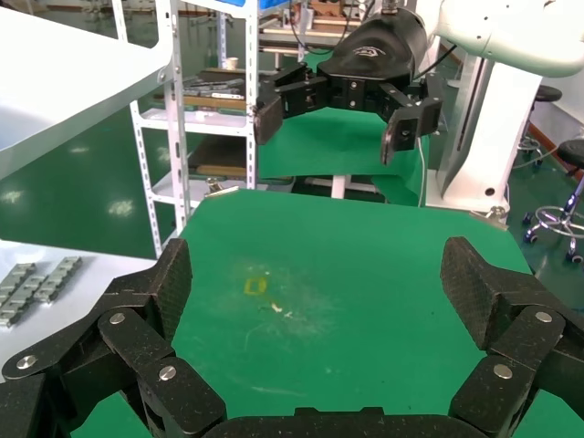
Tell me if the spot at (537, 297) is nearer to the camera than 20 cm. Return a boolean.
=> True
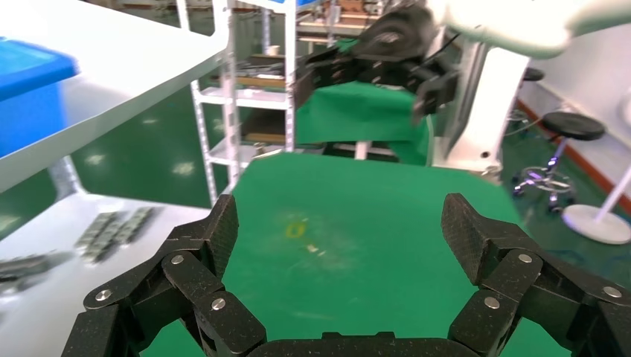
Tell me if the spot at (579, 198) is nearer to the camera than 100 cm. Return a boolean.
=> False
